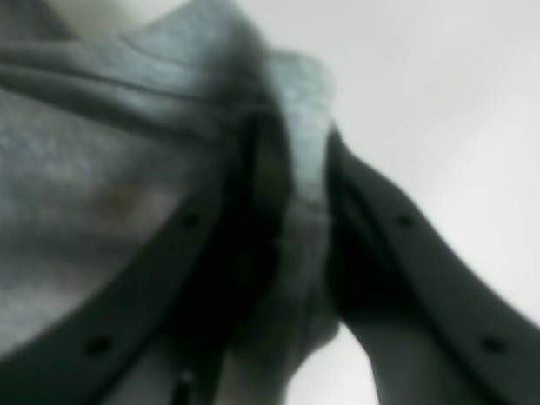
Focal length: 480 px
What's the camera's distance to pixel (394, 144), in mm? Around 328 mm.
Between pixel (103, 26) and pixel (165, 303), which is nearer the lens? Pixel (165, 303).
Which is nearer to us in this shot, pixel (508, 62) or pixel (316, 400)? Pixel (316, 400).
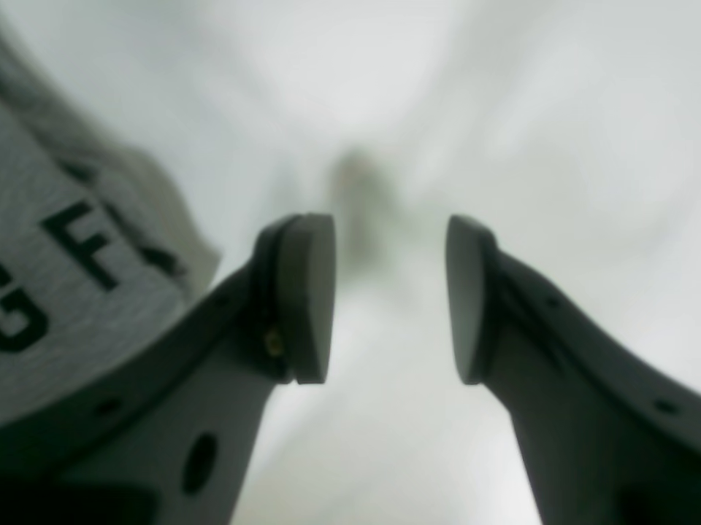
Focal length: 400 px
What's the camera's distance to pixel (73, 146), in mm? Around 198 mm.
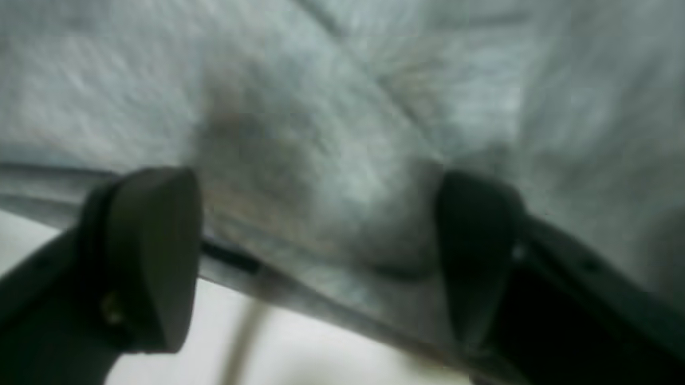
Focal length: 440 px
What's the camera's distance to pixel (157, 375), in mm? Around 189 mm.
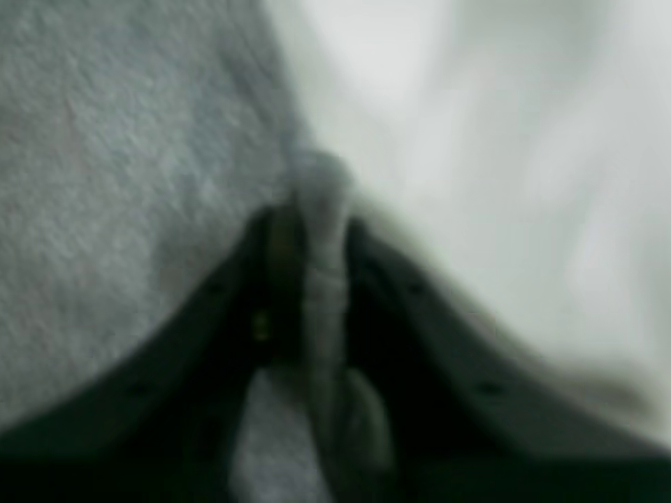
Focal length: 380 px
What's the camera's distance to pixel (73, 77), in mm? Around 133 mm.
